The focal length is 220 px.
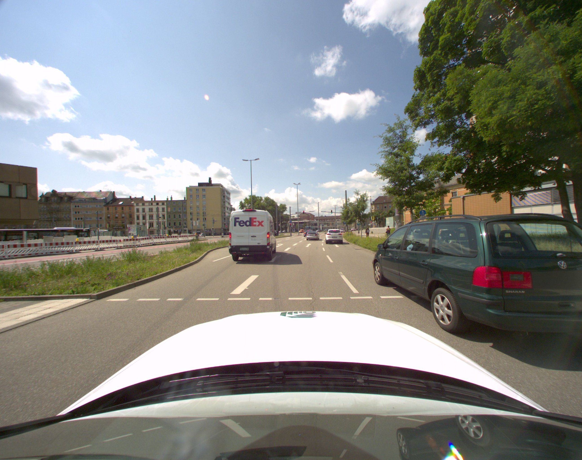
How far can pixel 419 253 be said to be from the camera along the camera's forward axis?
154 inches

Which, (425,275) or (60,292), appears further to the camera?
(60,292)

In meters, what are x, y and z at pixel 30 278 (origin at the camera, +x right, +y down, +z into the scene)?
(-7.54, 1.39, 6.20)

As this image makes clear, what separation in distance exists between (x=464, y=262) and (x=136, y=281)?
761cm

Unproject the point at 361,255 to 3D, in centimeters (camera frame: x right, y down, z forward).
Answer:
(403, 157, 1316)

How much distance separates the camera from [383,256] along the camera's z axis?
553cm

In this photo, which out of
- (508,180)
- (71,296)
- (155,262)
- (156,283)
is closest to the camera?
(71,296)

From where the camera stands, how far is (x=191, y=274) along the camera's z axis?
25.6ft

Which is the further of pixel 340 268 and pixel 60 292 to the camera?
pixel 340 268

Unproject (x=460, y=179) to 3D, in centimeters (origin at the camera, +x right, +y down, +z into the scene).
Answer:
(1074, -315, 1413)

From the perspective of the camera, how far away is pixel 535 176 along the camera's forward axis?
1193 cm

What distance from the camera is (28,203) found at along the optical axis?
19405 millimetres

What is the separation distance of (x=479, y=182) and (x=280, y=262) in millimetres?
13091

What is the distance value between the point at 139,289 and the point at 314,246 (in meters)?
16.5

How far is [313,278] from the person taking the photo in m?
7.05

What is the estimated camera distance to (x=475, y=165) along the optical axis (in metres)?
14.1

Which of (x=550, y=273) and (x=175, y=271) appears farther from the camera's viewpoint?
(x=175, y=271)

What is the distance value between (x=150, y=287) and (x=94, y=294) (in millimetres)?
1237

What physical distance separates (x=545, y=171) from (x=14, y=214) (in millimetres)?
38129

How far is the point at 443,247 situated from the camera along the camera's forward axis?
10.8 ft

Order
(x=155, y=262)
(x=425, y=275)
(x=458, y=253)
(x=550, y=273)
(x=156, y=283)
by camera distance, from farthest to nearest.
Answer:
1. (x=155, y=262)
2. (x=156, y=283)
3. (x=425, y=275)
4. (x=458, y=253)
5. (x=550, y=273)

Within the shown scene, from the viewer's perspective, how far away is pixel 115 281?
619cm

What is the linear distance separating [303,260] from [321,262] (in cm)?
105
